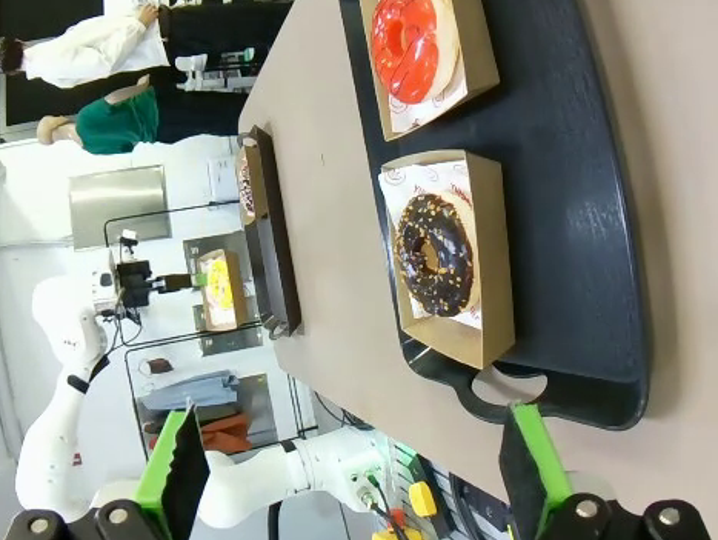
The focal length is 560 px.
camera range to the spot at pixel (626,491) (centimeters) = 28.9
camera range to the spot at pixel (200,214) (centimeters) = 420.3
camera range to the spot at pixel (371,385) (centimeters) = 67.7
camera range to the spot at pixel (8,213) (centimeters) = 372.4
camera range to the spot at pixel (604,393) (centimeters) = 28.8
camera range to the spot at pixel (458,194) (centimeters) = 35.2
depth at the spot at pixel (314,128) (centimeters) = 71.4
